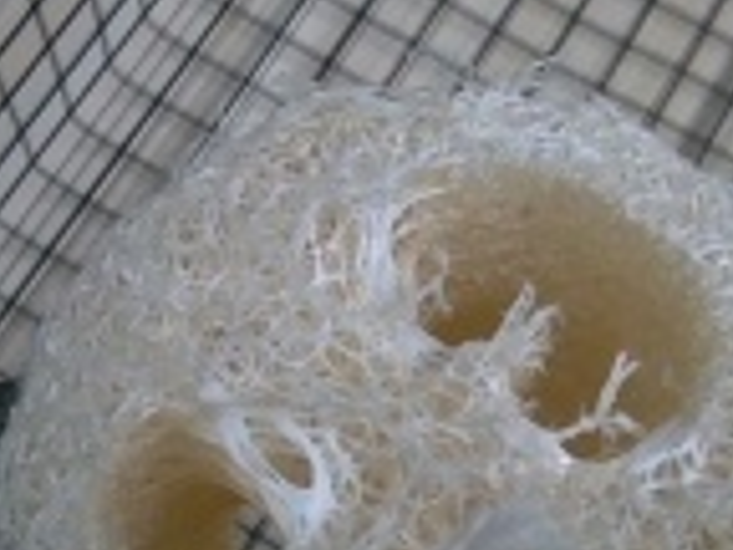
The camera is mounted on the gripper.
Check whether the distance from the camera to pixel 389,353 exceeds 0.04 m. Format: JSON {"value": true}
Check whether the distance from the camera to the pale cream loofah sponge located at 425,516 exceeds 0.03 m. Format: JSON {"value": true}
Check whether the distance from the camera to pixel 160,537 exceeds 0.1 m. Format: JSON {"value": false}
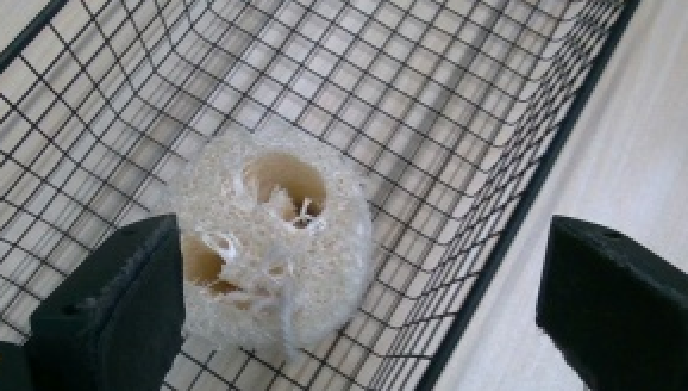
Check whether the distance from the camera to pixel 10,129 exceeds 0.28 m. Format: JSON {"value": false}
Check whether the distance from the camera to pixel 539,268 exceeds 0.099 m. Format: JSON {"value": true}
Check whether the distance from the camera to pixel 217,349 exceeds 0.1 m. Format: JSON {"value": true}
